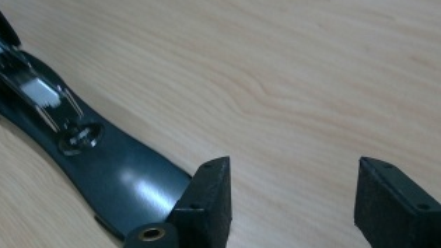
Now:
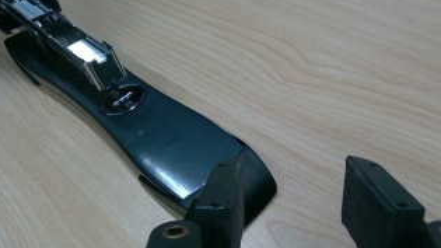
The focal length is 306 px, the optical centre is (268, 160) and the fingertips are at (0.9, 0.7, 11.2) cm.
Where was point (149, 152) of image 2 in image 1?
[104, 192]
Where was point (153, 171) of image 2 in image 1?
[108, 212]
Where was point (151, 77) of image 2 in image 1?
[112, 110]
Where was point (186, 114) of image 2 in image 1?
[143, 152]
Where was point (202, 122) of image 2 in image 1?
[158, 160]
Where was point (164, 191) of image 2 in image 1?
[117, 233]
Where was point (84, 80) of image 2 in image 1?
[39, 119]
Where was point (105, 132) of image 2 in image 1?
[62, 171]
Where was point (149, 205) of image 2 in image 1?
[104, 245]
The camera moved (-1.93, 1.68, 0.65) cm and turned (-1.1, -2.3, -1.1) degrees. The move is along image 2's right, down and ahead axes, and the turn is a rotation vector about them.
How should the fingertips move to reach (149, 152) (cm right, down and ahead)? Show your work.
Same point in image 1: (104, 192)
Lens distortion: small
Corrected for the turn = (104, 192) rotated by (1.1, 2.3, 1.1) degrees = (119, 183)
Shift in y = 183 - 152 = 31 px
Pixels from centre = 183 - 160 = 23 px
Depth = (focal length × move down - pixels from centre × move ahead) / shift = (306 × 1.68 - 23 × 0.65) / 31 = (514.08 - 14.95) / 31 = 499.13 / 31 = 16.1 cm
Right of the camera = (x - centre x) × depth / focal length = (149 - 268) × 16.1 / 306 = -6.3 cm
Down from the camera = (y - centre y) × depth / focal length = (152 - 160) × 16.1 / 306 = -0.4 cm
From the fingertips = (right, down, depth) - fingertips = (-6.3, -0.4, 16.1) - (0.9, 0.7, 11.2) = (-7.2, -1.1, 4.9) cm
Between the fingers? no
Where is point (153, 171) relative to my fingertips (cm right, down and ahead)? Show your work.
Same point in image 1: (108, 212)
Lens distortion: small
Corrected for the turn = (108, 212) rotated by (1.1, 2.3, 1.1) degrees = (123, 202)
Shift in y = 202 - 171 = 31 px
Pixels from centre = 202 - 160 = 42 px
Depth = (focal length × move down - pixels from centre × move ahead) / shift = (306 × 1.68 - 42 × 0.65) / 31 = (514.08 - 27.3) / 31 = 486.78 / 31 = 15.7 cm
Right of the camera = (x - centre x) × depth / focal length = (153 - 268) × 15.7 / 306 = -5.9 cm
Down from the camera = (y - centre y) × depth / focal length = (171 - 160) × 15.7 / 306 = 0.6 cm
From the fingertips = (right, down, depth) - fingertips = (-5.9, 0.6, 15.7) - (0.9, 0.7, 11.2) = (-6.8, -0.1, 4.5) cm
Between the fingers? no
